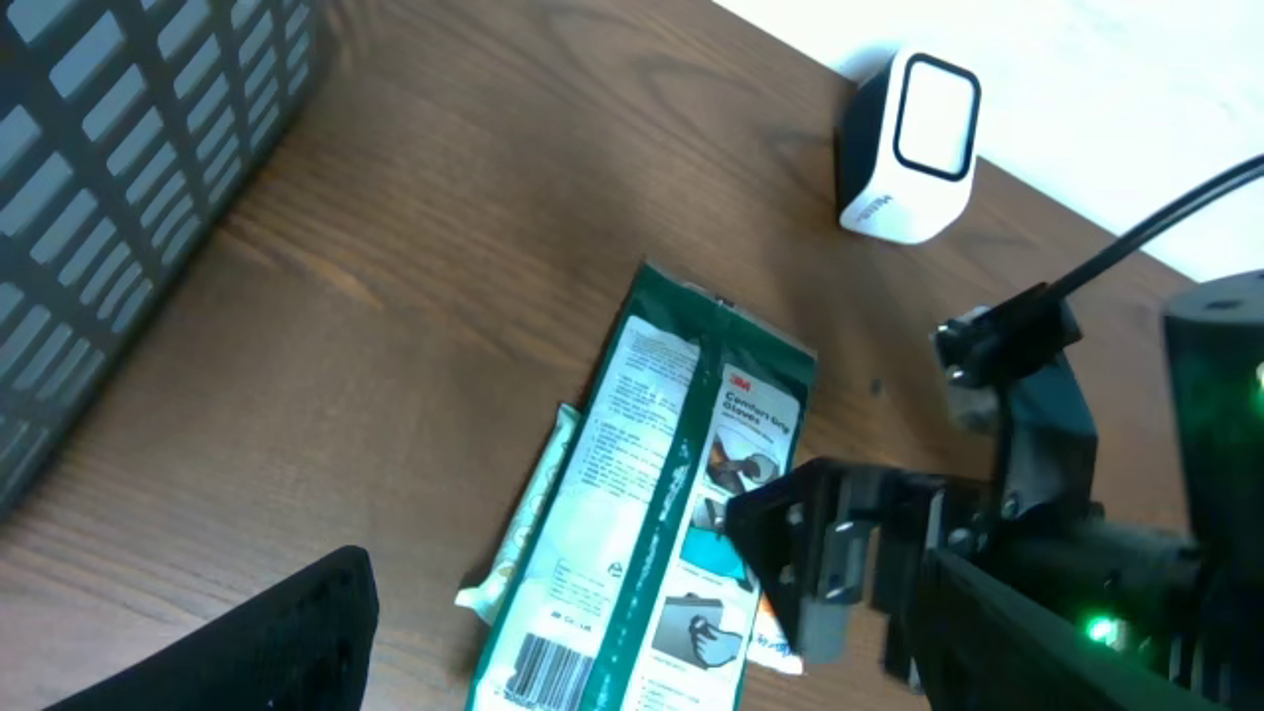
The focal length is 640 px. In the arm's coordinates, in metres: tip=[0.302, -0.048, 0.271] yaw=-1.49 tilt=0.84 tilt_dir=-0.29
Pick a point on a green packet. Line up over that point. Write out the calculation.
Green packet: at (625, 621)
Going straight down, the gripper lands at: (438, 564)
Gap right in the image ≈ 0.090 m
Gap up in the image ≈ -0.026 m
Image right, in the arm's axes = (cos(yaw), sin(yaw)) = (cos(-1.49), sin(-1.49)) = (0.081, -0.997)
Image up, in the arm's axes = (-sin(yaw), cos(yaw)) = (0.997, 0.081)
Move = gap right × image right + gap up × image up = 0.090 × (0.081, -0.997) + (-0.026) × (0.997, 0.081) = (-0.019, -0.092) m
Goal = tip + move = (0.302, -0.048) + (-0.019, -0.092) = (0.283, -0.140) m
Distance to move = √((-0.019)² + (-0.092)²) = 0.094 m
Lined up before the move (within 0.02 m)? 0.094 ≥ 0.02, so no
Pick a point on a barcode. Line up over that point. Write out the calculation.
Barcode: at (550, 668)
Going straight down, the gripper lands at: (438, 564)
Gap right in the image ≈ 0.052 m
Gap up in the image ≈ -0.047 m
Image right, in the arm's axes = (cos(yaw), sin(yaw)) = (cos(-1.49), sin(-1.49)) = (0.081, -0.997)
Image up, in the arm's axes = (-sin(yaw), cos(yaw)) = (0.997, 0.081)
Move = gap right × image right + gap up × image up = 0.052 × (0.081, -0.997) + (-0.047) × (0.997, 0.081) = (-0.043, -0.056) m
Goal = tip + move = (0.302, -0.048) + (-0.043, -0.056) = (0.259, -0.104) m
Distance to move = √((-0.043)² + (-0.056)²) = 0.071 m
Lined up before the move (within 0.02 m)? 0.071 ≥ 0.02, so no
